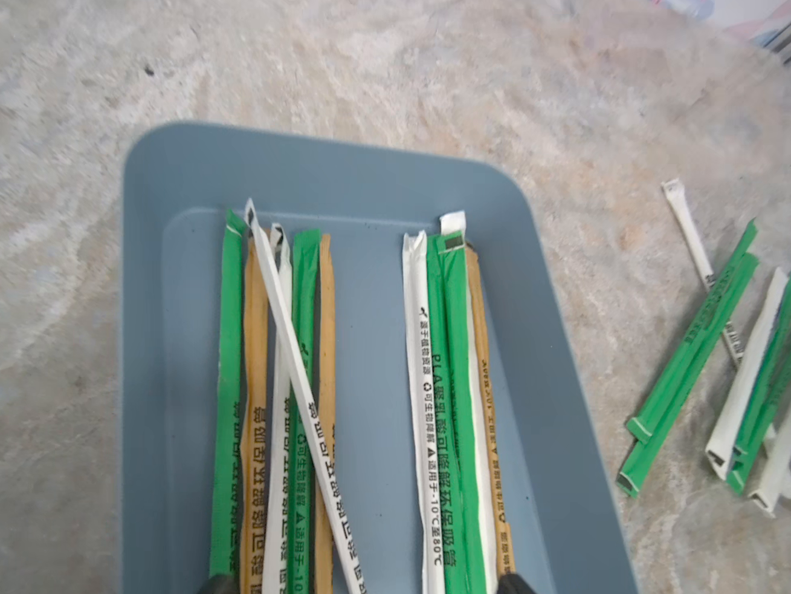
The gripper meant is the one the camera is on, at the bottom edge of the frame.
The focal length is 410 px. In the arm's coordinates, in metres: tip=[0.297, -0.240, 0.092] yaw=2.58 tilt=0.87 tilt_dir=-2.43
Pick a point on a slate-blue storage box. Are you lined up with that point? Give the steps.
Slate-blue storage box: pixel (171, 368)
Spot straight below the gripper: (313, 561)
Error right in the picture ≈ -0.060 m
Error up in the picture ≈ 0.069 m
Picture right, in the arm's axes = (cos(yaw), sin(yaw)) = (cos(2.58), sin(2.58)) = (-0.846, 0.533)
Picture up, in the arm's axes = (-sin(yaw), cos(yaw)) = (-0.533, -0.846)
Move = error right × picture right + error up × picture up = -0.060 × (-0.846, 0.533) + 0.069 × (-0.533, -0.846) = (0.014, -0.090) m
Target = tip + move = (0.297, -0.240) + (0.014, -0.090) = (0.311, -0.330) m
Distance to move = √(0.014² + (-0.090)²) = 0.091 m
Lined up (within 0.02 m)? 0.091 ≥ 0.02, so no
